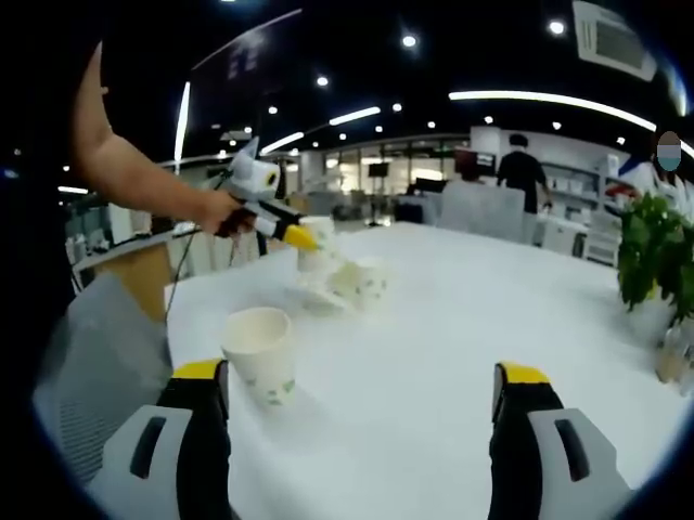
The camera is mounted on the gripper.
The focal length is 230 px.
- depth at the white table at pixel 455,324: 35.7 cm
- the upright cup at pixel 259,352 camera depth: 16.5 cm
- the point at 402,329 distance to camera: 35.4 cm
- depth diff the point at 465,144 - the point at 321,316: 424.8 cm
